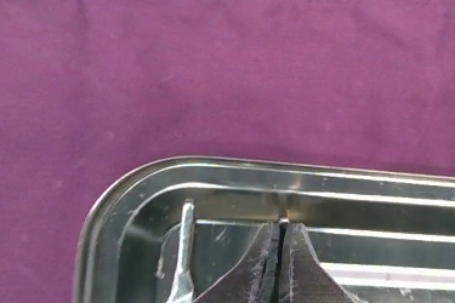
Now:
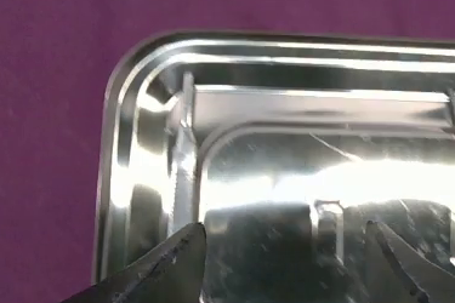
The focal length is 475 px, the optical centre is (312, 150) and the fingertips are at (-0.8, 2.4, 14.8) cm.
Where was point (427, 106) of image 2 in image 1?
out of view
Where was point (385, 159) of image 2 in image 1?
out of view
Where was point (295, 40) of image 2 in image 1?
[325, 170]
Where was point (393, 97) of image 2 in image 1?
[439, 238]
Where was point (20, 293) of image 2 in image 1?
out of view
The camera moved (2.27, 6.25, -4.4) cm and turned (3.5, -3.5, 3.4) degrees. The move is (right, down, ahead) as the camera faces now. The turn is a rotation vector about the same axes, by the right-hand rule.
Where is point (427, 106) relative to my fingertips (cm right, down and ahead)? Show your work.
In image 1: out of view, so can't triangulate
Depth by eye ≈ 20.6 cm
Right of the camera = (x − centre x) × depth ÷ focal length = (427 − 312) × 20.6 ÷ 475 = 5.0 cm
Down from the camera = (y − centre y) × depth ÷ focal length = (106 − 150) × 20.6 ÷ 475 = -1.9 cm
Offset = (right, down, depth) − fingertips = (5.0, -1.9, 20.6) − (-0.8, 2.4, 14.8) = (5.8, -4.3, 5.8) cm
If I closed now, would that point be between the fingertips? no
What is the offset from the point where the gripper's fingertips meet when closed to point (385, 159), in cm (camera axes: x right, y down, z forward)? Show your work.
In image 1: out of view, so can't triangulate
Depth by eye ≈ 20.3 cm
Right of the camera = (x − centre x) × depth ÷ focal length = (385 − 312) × 20.3 ÷ 475 = 3.1 cm
Down from the camera = (y − centre y) × depth ÷ focal length = (159 − 150) × 20.3 ÷ 475 = 0.4 cm
Offset = (right, down, depth) − fingertips = (3.1, 0.4, 20.3) − (-0.8, 2.4, 14.8) = (3.9, -2.0, 5.5) cm
If I closed now, would that point be between the fingertips? no
